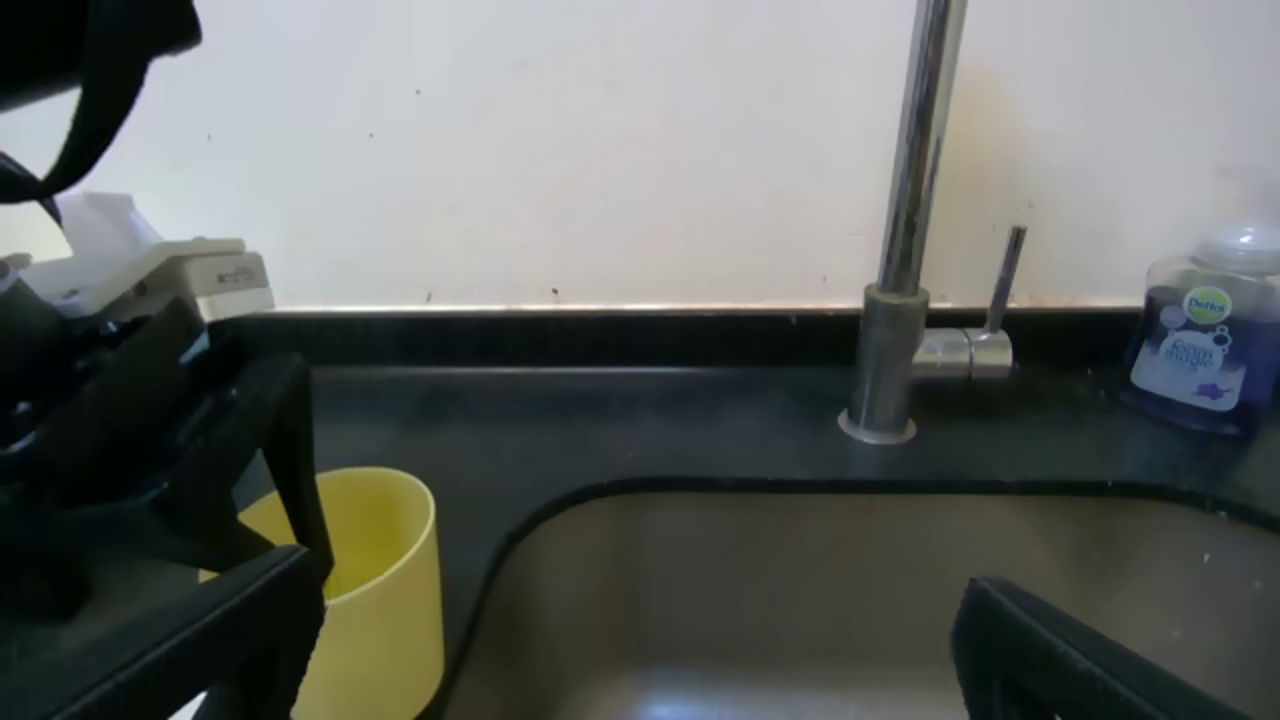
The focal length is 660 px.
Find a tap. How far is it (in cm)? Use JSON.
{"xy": [905, 239], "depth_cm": 38.6}
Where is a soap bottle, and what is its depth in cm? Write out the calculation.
Location: (1207, 329)
Edge pixels: (1194, 429), (1223, 235)
Size in pixels = √((1223 - 1194)² + (429 - 235)²) = 196 px
Real size ≈ 12.7 cm
Distance from the camera = focal length · real size / size in pixels = 660 · 12.7 / 196 = 42.8 cm
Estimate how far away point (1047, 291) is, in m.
0.513
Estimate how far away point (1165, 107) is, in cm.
45.6
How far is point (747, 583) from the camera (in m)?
0.373
